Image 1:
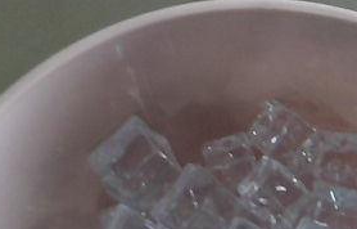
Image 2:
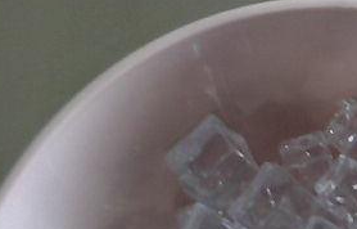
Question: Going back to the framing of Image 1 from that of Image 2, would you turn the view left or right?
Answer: right

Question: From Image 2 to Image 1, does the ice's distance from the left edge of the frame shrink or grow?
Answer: shrink

